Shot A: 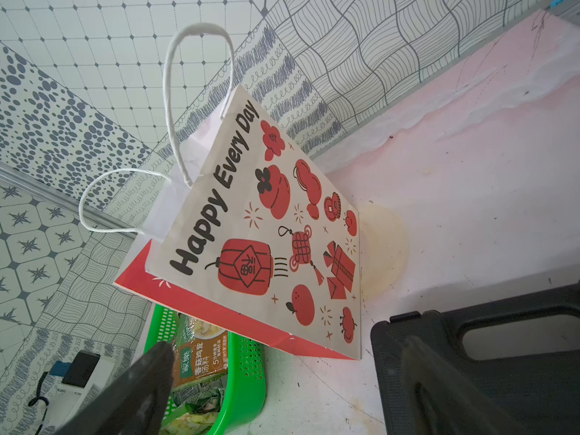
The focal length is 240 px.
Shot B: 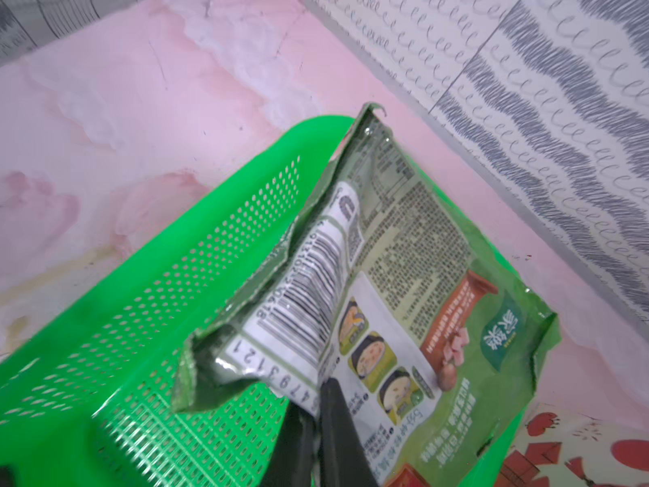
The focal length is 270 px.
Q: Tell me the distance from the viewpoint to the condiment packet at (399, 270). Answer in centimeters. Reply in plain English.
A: Its depth is about 11.4 centimetres.
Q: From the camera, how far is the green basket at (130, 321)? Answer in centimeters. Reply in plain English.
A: Around 19.2 centimetres.
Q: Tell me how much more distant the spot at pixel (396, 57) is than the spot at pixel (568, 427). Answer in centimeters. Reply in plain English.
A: Roughly 13.1 centimetres farther from the camera.
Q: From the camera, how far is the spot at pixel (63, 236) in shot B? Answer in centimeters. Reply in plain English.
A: 24.9 centimetres from the camera.
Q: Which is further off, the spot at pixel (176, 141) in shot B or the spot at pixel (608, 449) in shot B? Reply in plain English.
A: The spot at pixel (176, 141) in shot B is the more distant one.
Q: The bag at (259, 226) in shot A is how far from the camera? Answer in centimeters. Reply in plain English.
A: The depth is 23.2 centimetres.
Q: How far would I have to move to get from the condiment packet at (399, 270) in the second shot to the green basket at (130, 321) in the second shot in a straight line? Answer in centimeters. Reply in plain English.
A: Around 19.3 centimetres.
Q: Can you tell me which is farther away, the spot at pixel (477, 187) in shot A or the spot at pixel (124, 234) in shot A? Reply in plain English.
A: The spot at pixel (124, 234) in shot A is deeper.
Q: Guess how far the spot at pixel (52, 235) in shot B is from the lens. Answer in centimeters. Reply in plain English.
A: Depth: 24.7 centimetres.
